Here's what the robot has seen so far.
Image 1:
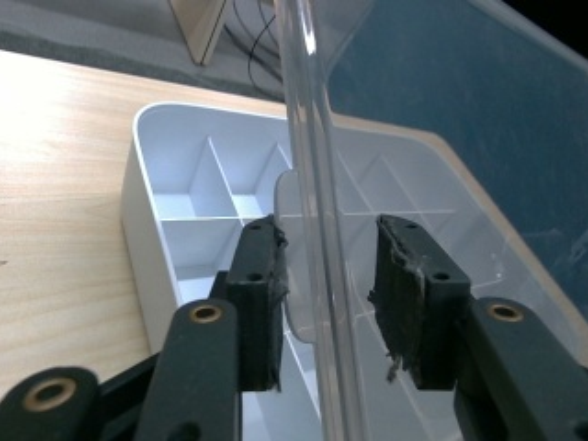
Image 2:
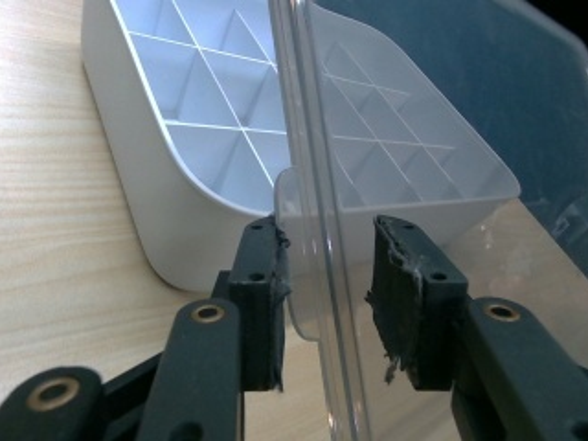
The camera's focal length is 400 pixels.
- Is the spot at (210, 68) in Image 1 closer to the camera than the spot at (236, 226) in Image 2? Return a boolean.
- false
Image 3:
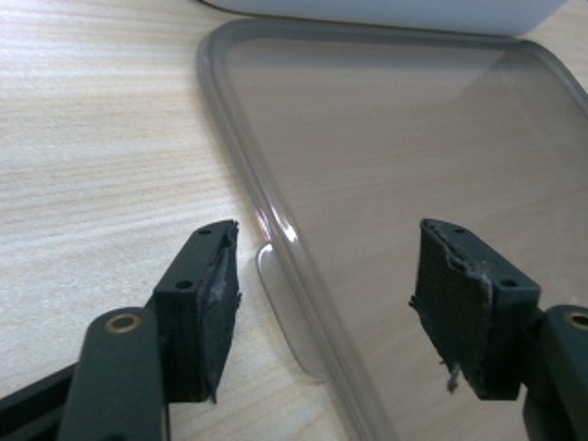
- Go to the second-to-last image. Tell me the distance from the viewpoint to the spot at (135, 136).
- 7.9 inches
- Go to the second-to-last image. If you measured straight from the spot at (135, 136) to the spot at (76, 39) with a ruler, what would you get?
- 6.3 inches
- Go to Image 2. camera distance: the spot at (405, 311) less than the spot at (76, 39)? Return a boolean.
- true
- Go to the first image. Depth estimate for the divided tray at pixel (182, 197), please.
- 12.5 inches
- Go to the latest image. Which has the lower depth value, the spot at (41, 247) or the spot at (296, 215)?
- the spot at (41, 247)
